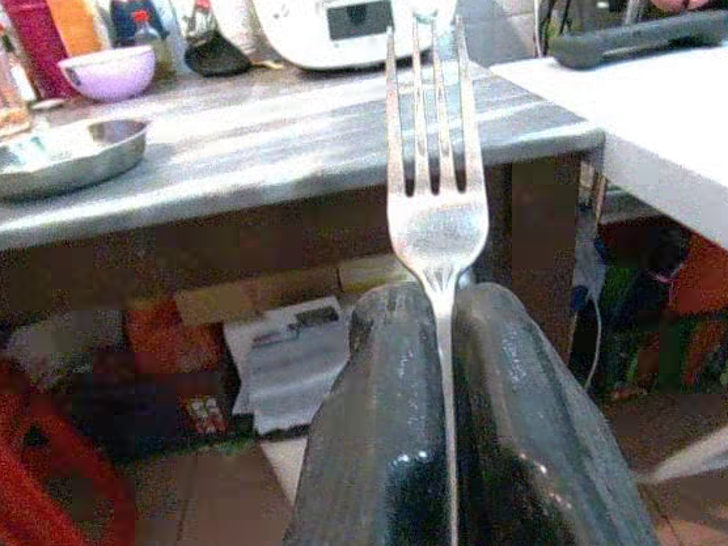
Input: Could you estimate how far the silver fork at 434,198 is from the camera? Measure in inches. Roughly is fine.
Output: 5 in
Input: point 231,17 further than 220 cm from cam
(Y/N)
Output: N
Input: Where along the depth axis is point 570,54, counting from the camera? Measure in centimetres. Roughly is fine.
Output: 60 cm
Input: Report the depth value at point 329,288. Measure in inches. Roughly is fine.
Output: 40 in
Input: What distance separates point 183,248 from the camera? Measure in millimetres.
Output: 446 mm
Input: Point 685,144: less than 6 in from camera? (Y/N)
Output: N
